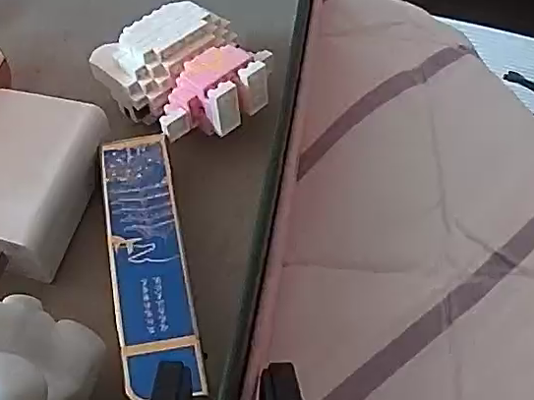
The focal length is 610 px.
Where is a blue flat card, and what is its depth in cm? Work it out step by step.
Pixel: (149, 248)
Edge pixels: (110, 273), (186, 264)
Apparent size = √((186 − 110)² + (273 − 264)²) = 77 px
Physical size ≈ 1.9 cm
Distance from the camera = focal length × physical size ÷ apparent size = 610 × 1.9 ÷ 77 = 15.1 cm
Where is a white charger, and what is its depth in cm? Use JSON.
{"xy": [22, 179], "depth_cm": 15.9}
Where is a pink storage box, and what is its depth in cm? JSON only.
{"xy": [282, 110], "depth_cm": 12.9}
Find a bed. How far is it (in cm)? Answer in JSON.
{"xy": [479, 199], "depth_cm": 17.6}
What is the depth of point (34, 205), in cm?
15.5
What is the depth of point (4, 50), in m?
0.218
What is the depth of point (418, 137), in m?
0.189
